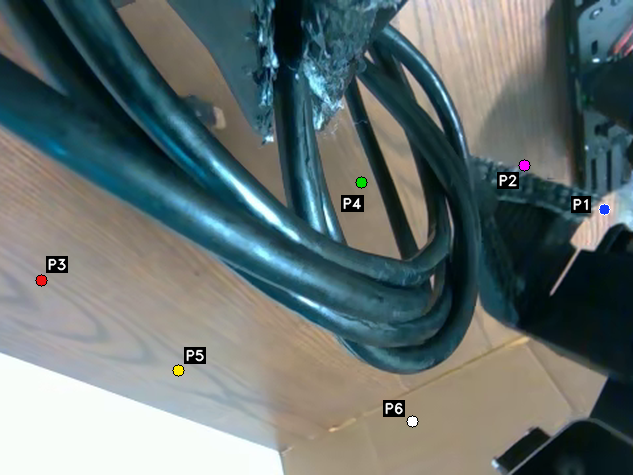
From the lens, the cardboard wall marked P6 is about 913 mm away.
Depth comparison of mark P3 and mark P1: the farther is mark P1.
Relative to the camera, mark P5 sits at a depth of 655 mm.
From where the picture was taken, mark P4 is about 492 mm away.
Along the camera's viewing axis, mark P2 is 548 mm out.
